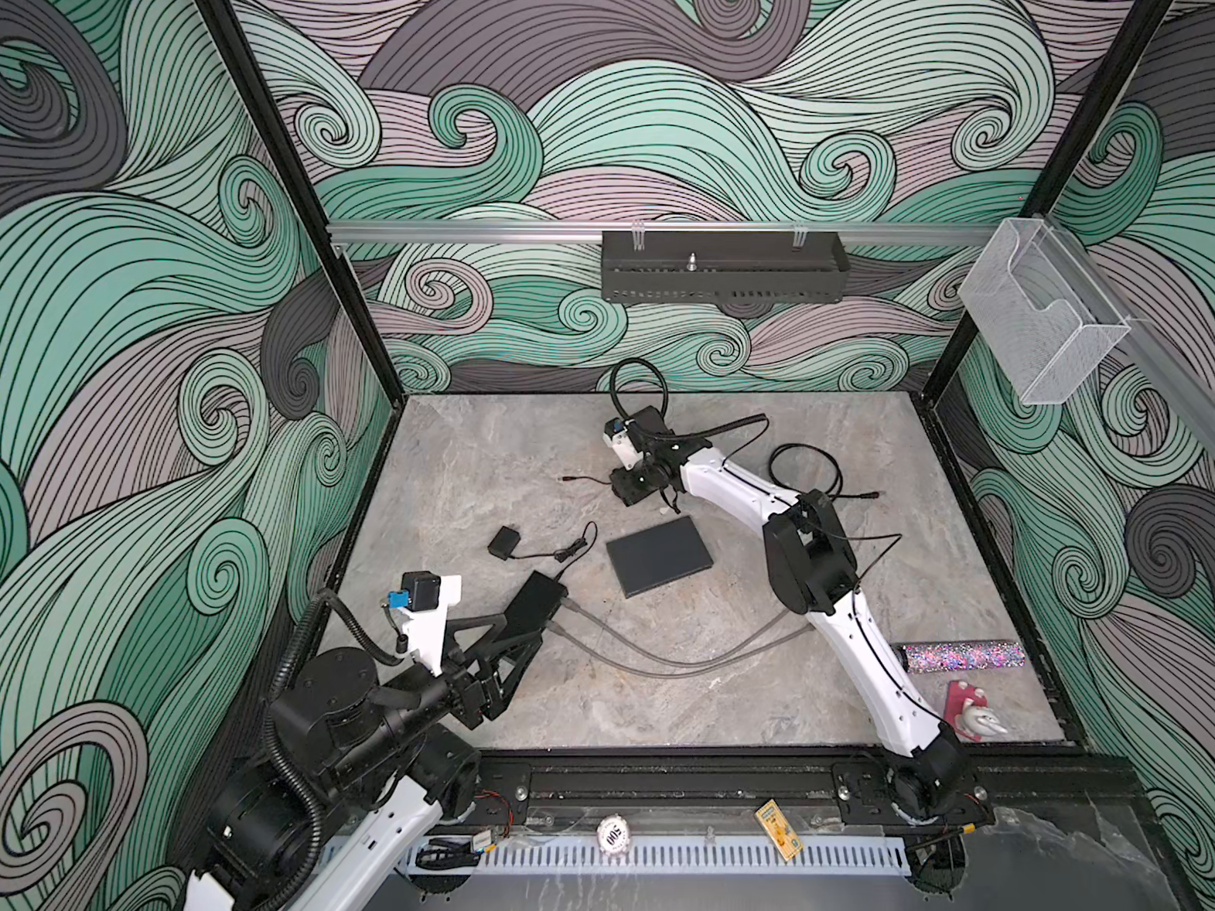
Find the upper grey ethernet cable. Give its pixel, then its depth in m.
(574, 607), 0.922 m
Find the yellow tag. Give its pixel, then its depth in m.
(780, 831), 0.711 m
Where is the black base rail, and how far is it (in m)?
(693, 789), 0.764 m
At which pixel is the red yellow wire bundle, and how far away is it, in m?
(485, 793), 0.738 m
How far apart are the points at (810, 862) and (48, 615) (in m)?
0.873
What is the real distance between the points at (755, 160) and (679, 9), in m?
0.238
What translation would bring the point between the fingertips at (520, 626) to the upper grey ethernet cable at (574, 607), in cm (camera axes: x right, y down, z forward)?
2.2, 7.1, 30.9
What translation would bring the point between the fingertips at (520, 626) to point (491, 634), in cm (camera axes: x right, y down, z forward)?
-3.5, 1.2, 1.2
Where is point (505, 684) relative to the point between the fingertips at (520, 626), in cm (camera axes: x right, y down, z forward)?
-0.3, 3.7, -5.9
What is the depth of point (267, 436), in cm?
85.9
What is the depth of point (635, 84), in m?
0.832
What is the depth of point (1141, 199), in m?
0.771
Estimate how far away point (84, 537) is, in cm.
57.2
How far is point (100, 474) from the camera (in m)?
0.590
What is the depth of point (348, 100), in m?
0.843
